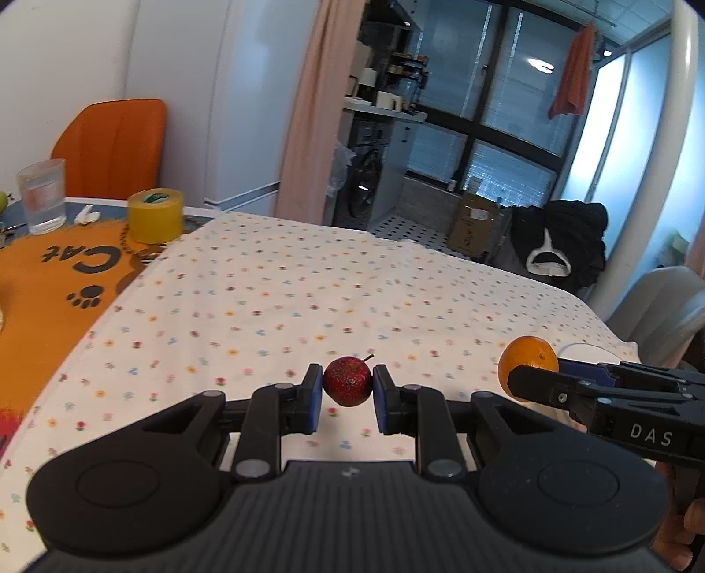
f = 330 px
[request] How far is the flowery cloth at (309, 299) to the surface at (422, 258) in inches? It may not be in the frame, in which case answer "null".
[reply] 8.4 in
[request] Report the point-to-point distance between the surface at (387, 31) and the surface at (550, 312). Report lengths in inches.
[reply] 110.2 in
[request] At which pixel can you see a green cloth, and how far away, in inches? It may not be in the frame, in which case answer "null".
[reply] null
